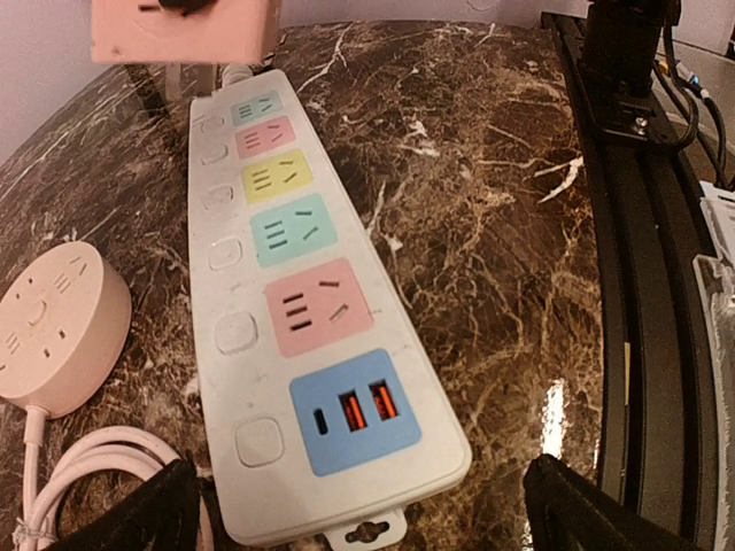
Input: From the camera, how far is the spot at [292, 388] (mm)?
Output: 122mm.
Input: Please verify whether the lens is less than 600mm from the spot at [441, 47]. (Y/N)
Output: Y
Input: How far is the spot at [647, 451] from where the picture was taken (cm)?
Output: Depth: 11.2cm.
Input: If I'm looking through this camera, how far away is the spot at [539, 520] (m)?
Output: Looks like 0.082m.
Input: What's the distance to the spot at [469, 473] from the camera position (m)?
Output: 0.124m from the camera.
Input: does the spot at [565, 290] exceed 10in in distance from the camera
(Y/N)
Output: N
